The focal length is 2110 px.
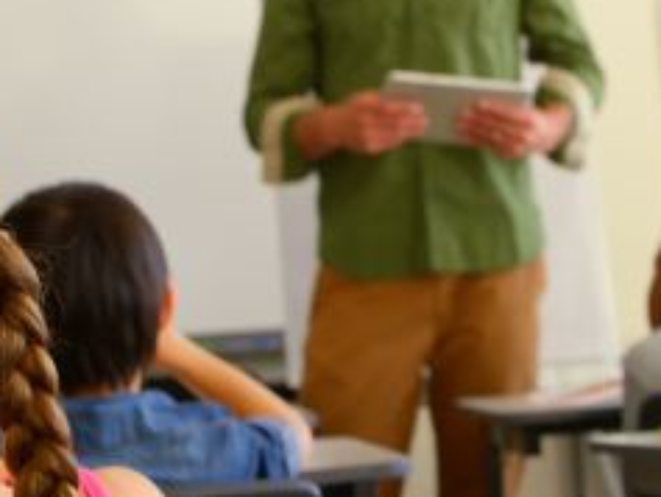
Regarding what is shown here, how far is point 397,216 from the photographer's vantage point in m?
4.05

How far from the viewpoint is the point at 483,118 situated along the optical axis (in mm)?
3912

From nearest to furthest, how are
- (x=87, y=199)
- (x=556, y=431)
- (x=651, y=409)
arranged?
(x=87, y=199), (x=651, y=409), (x=556, y=431)

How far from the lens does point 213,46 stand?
629 cm

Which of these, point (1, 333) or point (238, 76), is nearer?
point (1, 333)

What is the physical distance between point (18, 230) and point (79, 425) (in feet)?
0.81

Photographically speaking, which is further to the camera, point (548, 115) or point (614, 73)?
point (614, 73)

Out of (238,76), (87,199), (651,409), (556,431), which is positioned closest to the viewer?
(87,199)

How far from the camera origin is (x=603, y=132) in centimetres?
656

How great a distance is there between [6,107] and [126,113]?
35 centimetres

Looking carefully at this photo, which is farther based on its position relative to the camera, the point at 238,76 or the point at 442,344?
the point at 238,76

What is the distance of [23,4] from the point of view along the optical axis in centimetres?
627

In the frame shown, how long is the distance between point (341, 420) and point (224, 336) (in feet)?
7.49

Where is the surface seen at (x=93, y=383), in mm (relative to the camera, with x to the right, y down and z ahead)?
(-264, 150, 2364)

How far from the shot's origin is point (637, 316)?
6570 mm

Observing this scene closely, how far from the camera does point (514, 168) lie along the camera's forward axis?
411 centimetres

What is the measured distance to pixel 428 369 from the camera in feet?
14.1

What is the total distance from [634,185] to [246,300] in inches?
50.2

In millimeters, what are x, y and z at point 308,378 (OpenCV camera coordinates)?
(-42, 248, 4053)

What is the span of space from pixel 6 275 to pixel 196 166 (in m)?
5.12

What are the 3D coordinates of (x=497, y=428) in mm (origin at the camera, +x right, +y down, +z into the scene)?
(296, 317, 3726)

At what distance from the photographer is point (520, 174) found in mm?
4125

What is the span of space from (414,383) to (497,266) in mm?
275
